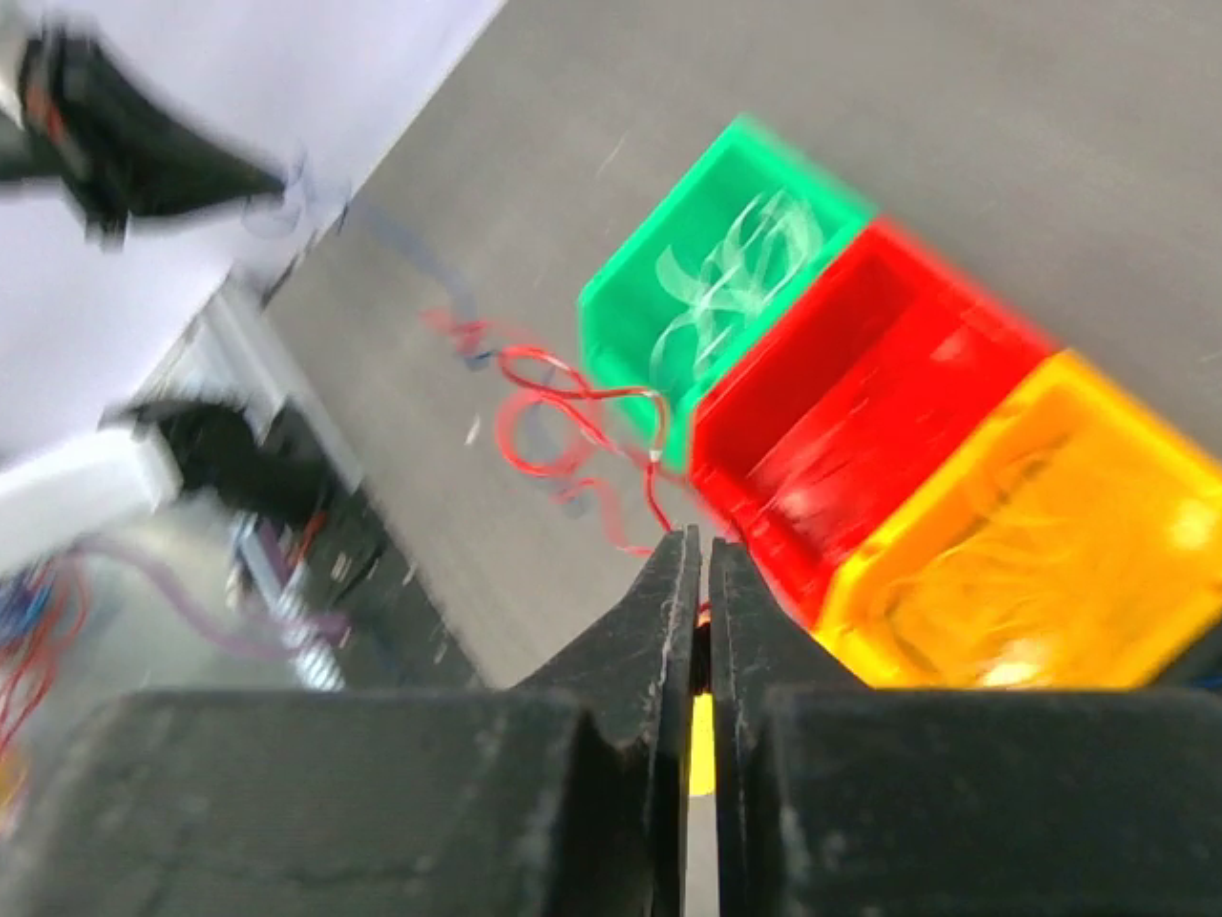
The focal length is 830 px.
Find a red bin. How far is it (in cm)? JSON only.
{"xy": [898, 352], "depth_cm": 49.0}
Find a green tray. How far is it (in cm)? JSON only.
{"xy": [753, 180], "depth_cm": 51.0}
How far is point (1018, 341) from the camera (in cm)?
38.5
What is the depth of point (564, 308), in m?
0.62
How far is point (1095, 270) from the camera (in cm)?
45.6
